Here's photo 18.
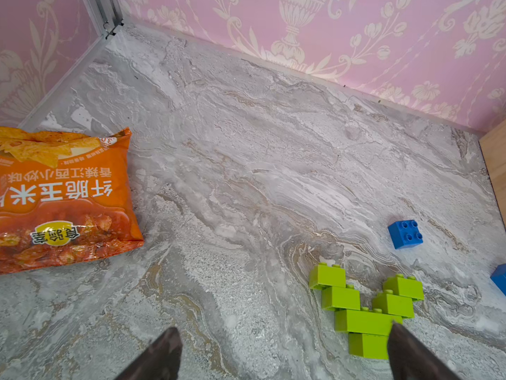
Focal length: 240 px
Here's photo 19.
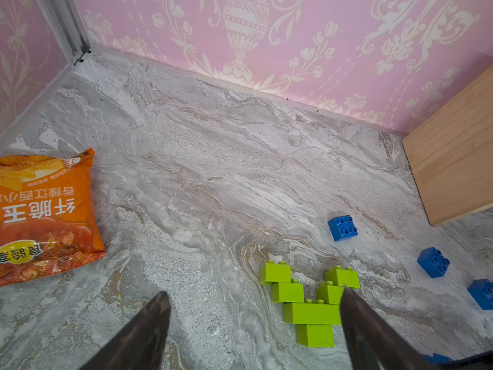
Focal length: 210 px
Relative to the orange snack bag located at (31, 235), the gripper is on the right.
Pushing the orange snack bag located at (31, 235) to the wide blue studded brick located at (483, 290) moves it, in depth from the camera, farther
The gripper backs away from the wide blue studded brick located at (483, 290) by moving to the left.
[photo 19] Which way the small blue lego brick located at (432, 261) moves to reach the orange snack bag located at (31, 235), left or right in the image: left.
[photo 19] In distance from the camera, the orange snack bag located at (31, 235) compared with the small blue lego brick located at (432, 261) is closer.
